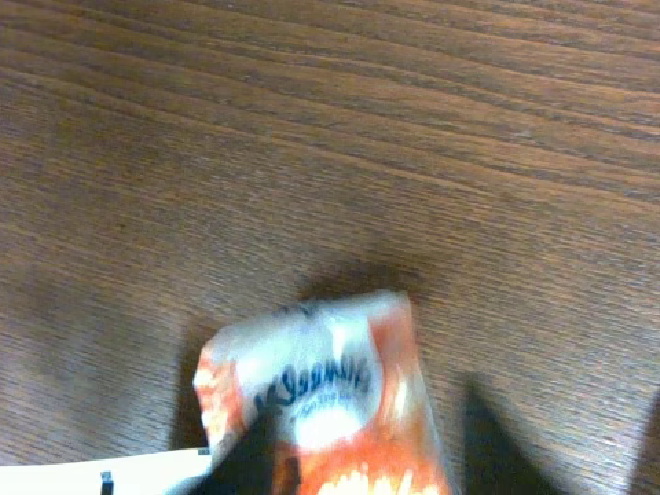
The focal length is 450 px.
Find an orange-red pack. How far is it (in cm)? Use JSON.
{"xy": [315, 363], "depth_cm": 9.6}
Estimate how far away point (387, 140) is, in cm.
12.2
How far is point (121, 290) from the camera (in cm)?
14.2
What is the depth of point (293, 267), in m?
0.129
